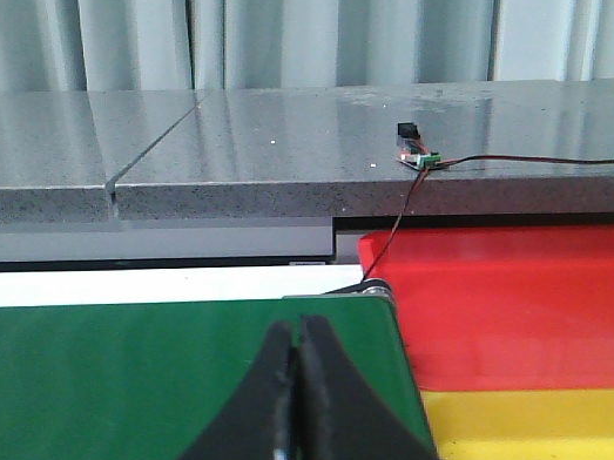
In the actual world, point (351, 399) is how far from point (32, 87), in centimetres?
Close to 132.7 cm.
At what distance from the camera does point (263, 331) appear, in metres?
Maybe 0.365 m.
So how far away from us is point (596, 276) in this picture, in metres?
Its depth is about 0.577 m.
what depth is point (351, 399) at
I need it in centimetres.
It's roughly 8.3 cm from the lens.
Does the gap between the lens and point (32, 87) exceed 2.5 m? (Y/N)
N.
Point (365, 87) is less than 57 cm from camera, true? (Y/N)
N.
